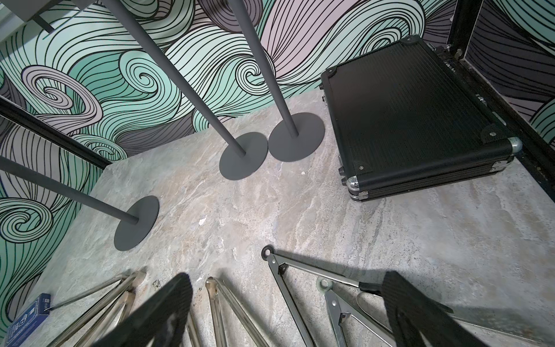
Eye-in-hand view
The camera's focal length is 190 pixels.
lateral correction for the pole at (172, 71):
left
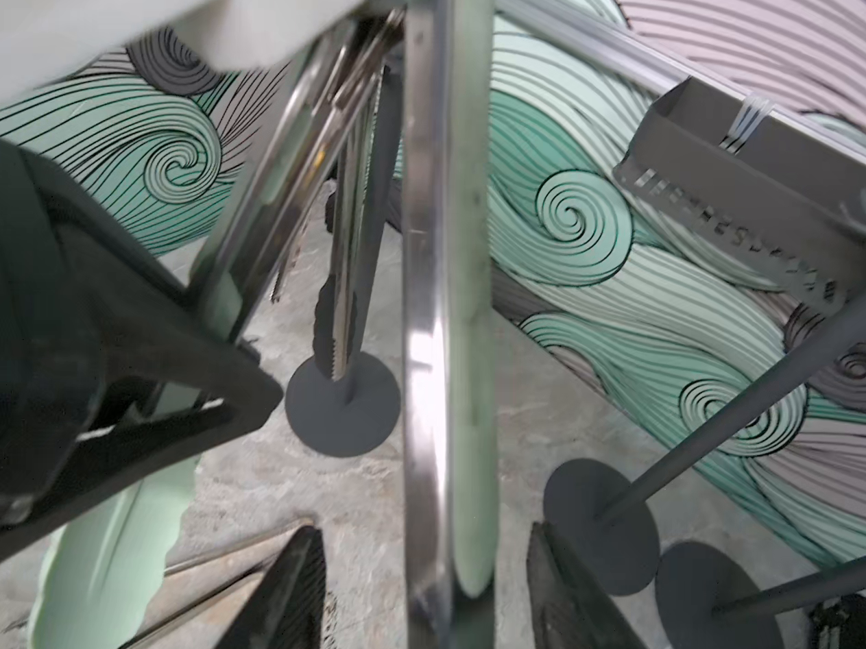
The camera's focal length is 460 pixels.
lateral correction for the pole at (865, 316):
right
